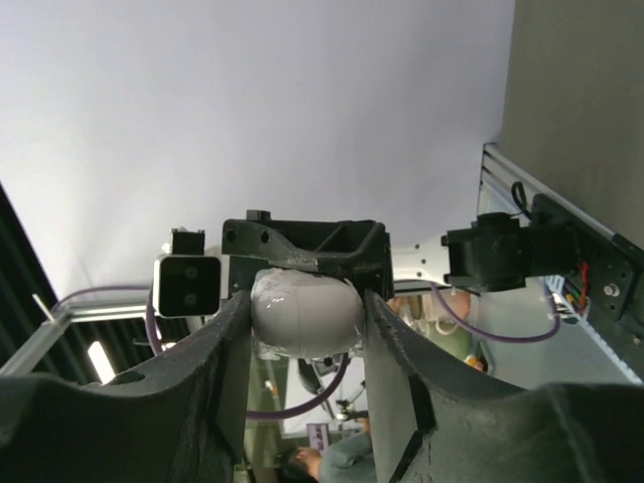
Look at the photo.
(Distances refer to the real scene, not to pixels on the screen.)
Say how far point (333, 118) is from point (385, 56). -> 5.1 inches
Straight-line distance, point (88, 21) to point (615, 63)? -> Best guess: 28.2 inches.
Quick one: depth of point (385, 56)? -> It's roughly 25.3 inches from the lens.
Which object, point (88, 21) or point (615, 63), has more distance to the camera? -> That would be point (88, 21).
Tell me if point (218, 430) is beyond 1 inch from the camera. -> Yep.
